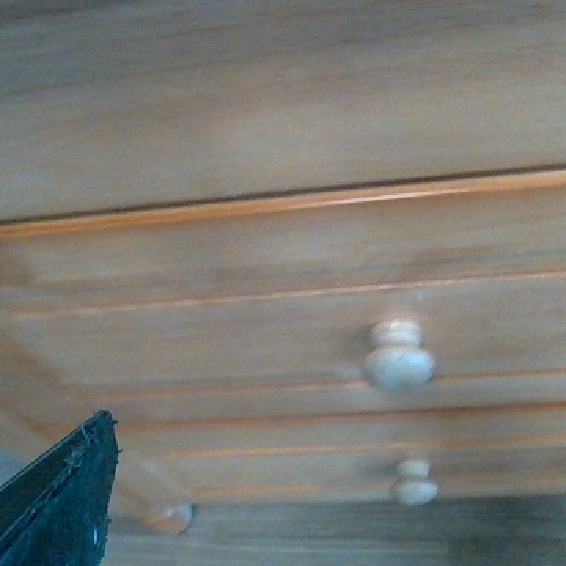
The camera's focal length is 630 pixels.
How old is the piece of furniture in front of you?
I can't tell its age from a photo.

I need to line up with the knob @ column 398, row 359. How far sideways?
Probably 2.0 cm right.

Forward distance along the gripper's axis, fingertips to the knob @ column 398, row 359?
Close to 9.0 cm.

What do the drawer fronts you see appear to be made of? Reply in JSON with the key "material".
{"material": "wood"}

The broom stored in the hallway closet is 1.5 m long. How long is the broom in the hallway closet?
1.5 m

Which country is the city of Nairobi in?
Kenya

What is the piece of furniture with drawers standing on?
It is standing on the floor.

